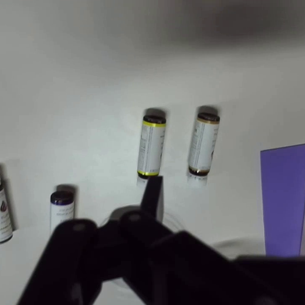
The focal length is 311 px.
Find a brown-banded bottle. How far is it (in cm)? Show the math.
Location: (204, 143)
Edges: (195, 185), (209, 112)
Span in pixels = √((209 − 195)² + (185 − 112)²) = 74 px
True span ≈ 8.5 cm
Distance = focal length × true span / span in pixels = 311 × 8.5 / 74 = 35.7 cm
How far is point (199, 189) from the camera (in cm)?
36.3
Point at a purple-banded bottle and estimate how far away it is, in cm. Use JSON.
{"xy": [61, 210], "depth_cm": 33.3}
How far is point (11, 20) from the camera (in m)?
0.285
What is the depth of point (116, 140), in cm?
33.3
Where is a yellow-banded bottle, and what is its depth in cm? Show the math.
Location: (151, 145)
Edges: (139, 148), (161, 151)
Span in pixels = √((161 − 139)² + (151 − 148)²) = 22 px
True span ≈ 2.3 cm
Distance = focal length × true span / span in pixels = 311 × 2.3 / 22 = 32.5 cm
